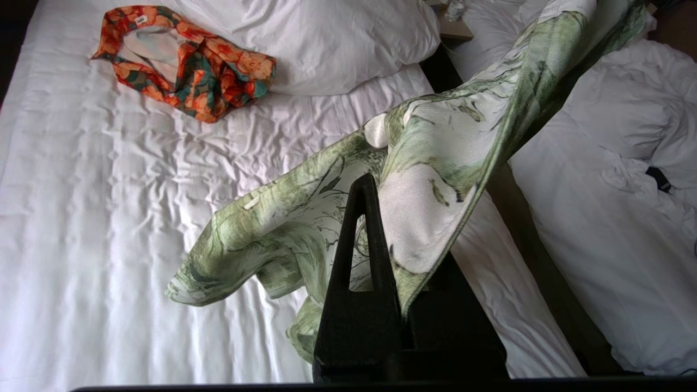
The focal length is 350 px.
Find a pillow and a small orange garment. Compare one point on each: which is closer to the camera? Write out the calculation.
Pillow: at (340, 42), depth ~ 98.0 cm
Small orange garment: at (175, 61), depth ~ 86.3 cm
Comparison: 86.3 < 98.0
Closer to the camera: small orange garment
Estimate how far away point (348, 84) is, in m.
1.070
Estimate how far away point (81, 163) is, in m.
0.725
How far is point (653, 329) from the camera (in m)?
1.070
